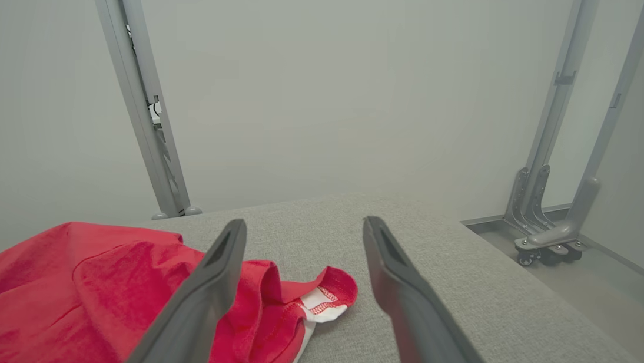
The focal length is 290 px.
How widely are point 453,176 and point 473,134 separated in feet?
0.391

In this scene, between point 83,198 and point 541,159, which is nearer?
point 83,198

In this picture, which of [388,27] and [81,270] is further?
[388,27]

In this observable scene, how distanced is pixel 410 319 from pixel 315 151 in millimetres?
620

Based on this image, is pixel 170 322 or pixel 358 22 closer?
pixel 170 322

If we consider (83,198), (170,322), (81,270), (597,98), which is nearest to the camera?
(170,322)

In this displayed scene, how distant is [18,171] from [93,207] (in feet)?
0.507

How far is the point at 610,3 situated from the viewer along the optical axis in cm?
65.9

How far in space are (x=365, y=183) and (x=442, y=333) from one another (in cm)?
68.9

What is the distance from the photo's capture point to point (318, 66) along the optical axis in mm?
602

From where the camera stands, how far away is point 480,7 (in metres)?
0.633

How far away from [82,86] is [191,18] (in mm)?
243

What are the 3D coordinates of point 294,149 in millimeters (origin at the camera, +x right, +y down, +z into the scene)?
(-65, -73, 665)

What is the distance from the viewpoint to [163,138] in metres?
0.588

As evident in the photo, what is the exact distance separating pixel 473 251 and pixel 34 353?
37.3 cm

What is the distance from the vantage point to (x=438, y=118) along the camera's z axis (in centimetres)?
72.2

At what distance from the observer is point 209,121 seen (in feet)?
1.948

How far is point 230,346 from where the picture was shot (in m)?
0.181

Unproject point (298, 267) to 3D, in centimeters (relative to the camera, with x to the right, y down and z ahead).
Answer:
(-2.3, 8.4, 28.1)

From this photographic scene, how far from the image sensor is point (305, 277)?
270 millimetres

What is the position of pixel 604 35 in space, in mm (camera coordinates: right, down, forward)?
(663, -343, 684)

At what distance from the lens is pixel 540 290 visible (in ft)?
0.892

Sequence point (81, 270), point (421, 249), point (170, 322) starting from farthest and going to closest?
point (421, 249) → point (81, 270) → point (170, 322)
